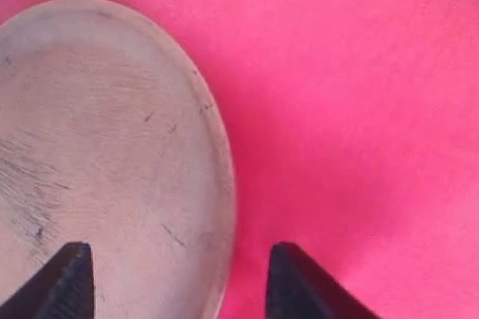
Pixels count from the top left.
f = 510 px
In the frame, the fabric @ (346, 34) relative to the brown plate @ (78, 132) is on the right.
The brown plate @ (78, 132) is the target; the vertical direction the fabric @ (346, 34) needs to travel in the image is down.
